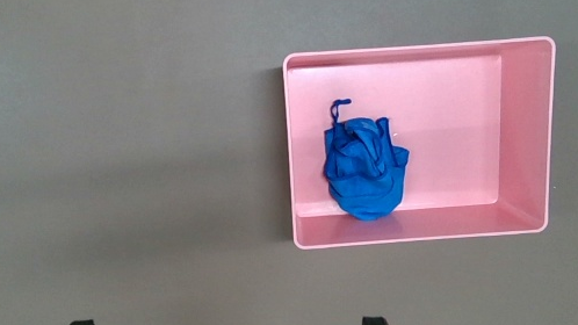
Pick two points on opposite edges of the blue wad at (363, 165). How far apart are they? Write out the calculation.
True size: about 13.8 cm
Edges: (356, 218), (370, 119)
Apparent size = sqrt((370 - 356)^2 + (218 - 119)^2) = 100 px
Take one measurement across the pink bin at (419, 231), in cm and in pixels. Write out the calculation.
True size: about 33.1 cm
Edges: (288, 152), (550, 134)
Apparent size = sqrt((550 - 288)^2 + (152 - 134)^2) = 263 px
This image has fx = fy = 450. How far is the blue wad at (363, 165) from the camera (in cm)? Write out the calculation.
Distance from the camera = focal length * true size / apparent size = 450 * 13.8 / 100 = 62.1 cm
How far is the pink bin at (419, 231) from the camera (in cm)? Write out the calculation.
Distance from the camera = focal length * true size / apparent size = 450 * 33.1 / 263 = 56.6 cm
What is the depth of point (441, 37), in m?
0.610
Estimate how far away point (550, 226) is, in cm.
65.9
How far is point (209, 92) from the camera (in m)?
0.625
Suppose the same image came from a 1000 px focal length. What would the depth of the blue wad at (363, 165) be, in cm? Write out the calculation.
Distance from the camera = focal length * true size / apparent size = 1000 * 13.8 / 100 = 138.0 cm
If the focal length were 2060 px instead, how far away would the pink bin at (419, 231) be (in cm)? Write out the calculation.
Distance from the camera = focal length * true size / apparent size = 2060 * 33.1 / 263 = 259.3 cm
